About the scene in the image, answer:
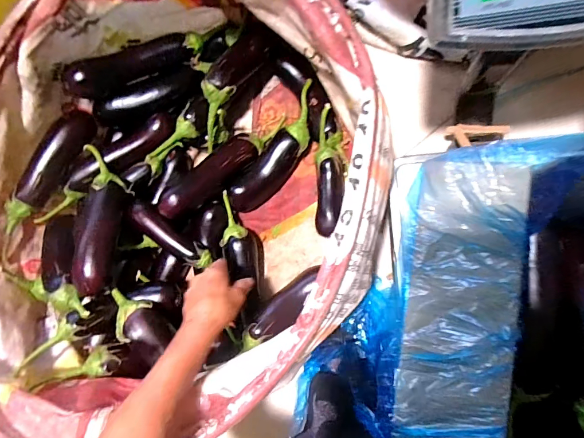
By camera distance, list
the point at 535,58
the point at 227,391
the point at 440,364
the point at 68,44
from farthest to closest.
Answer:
the point at 535,58
the point at 68,44
the point at 227,391
the point at 440,364

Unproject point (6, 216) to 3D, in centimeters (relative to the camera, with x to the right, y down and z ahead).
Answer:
(-44.5, -0.4, 56.5)

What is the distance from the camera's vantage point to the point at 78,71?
0.56 m

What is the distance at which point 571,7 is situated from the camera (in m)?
0.30

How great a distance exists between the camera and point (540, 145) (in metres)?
0.25

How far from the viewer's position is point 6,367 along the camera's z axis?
1.610 feet

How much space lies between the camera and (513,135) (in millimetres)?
593

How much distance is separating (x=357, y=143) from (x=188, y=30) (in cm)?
38.7

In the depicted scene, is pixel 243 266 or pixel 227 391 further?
pixel 243 266

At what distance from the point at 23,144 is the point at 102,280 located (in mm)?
251

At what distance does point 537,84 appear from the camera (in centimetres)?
59.9

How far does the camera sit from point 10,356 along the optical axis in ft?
1.64

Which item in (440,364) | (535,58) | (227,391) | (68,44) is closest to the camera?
(440,364)

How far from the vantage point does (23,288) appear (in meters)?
0.57

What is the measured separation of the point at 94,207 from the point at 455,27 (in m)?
0.52

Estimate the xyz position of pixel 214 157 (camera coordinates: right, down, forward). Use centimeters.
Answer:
(-13.0, -10.3, 60.1)

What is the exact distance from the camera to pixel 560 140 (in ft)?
0.78

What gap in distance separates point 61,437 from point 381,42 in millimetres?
732

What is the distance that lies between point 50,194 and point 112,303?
0.699ft

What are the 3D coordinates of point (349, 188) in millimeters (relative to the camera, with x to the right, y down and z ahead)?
(63, -33, 390)

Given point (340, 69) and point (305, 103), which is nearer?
point (340, 69)

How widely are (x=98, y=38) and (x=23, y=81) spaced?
121 mm

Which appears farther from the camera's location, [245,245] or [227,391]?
[245,245]
